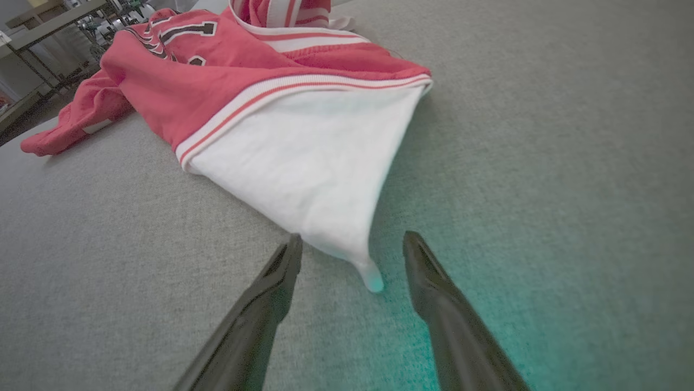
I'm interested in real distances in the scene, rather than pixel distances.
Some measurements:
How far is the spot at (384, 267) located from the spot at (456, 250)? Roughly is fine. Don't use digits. three centimetres
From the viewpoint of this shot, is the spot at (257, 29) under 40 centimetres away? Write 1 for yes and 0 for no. 1
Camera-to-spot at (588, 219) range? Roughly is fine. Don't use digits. eleven centimetres
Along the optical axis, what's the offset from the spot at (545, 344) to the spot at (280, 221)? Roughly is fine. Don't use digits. three centimetres
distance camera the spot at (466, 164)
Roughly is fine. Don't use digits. thirteen centimetres
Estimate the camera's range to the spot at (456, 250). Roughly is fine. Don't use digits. twelve centimetres
